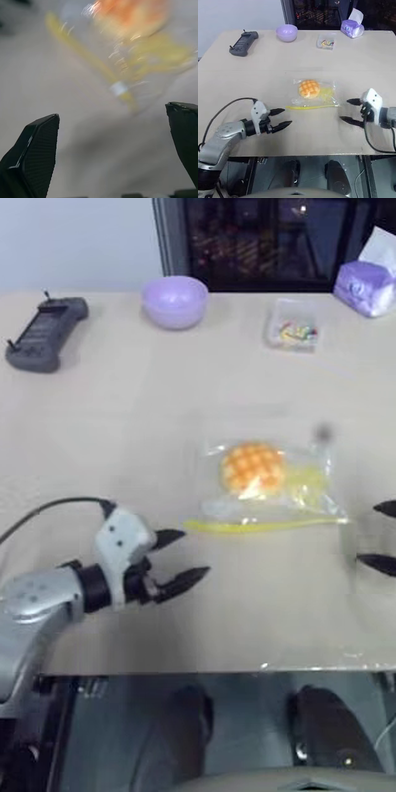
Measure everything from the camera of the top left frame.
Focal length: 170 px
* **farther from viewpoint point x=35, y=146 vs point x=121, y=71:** point x=121, y=71
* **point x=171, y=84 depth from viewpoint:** 172 mm
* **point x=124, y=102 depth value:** 164 mm
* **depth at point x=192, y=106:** 80 mm
